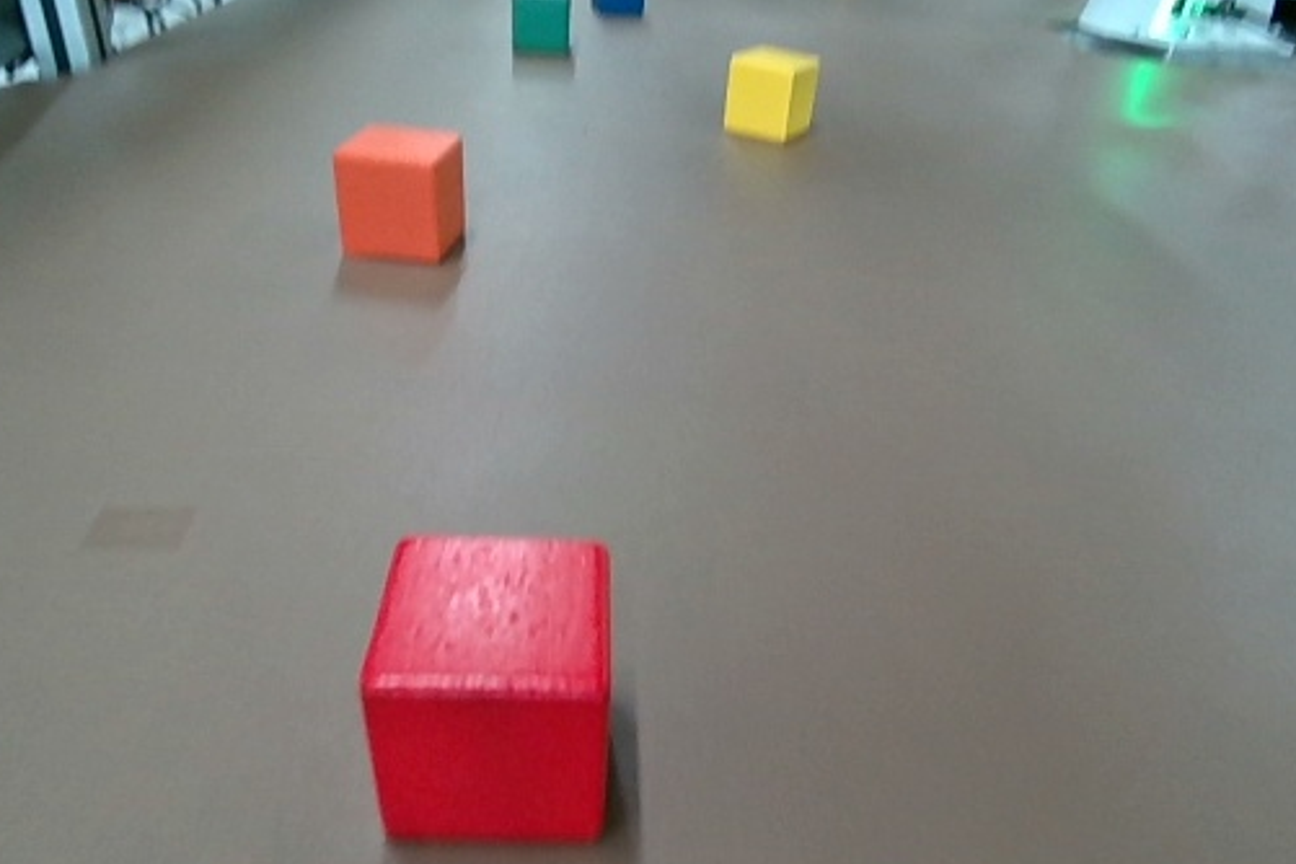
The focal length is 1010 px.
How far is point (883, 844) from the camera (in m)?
0.228
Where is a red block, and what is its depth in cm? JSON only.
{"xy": [487, 691], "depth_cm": 19.7}
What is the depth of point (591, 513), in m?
0.328
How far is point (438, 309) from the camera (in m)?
0.447
